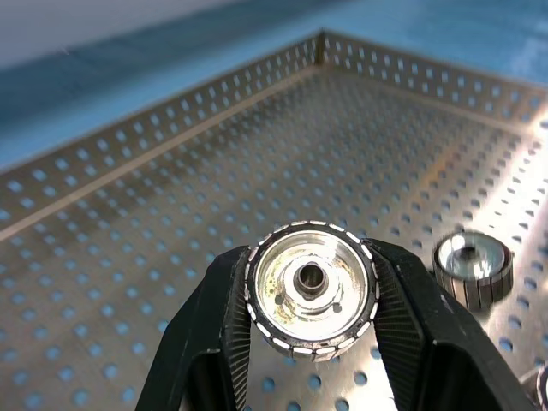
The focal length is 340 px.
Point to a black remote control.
Not visible
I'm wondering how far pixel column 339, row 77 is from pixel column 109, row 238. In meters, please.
About 0.316 m
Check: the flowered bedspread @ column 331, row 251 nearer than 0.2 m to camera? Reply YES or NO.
Not found
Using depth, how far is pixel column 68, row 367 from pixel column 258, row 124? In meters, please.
About 0.248 m
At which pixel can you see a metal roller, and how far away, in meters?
column 310, row 290, 0.091 m
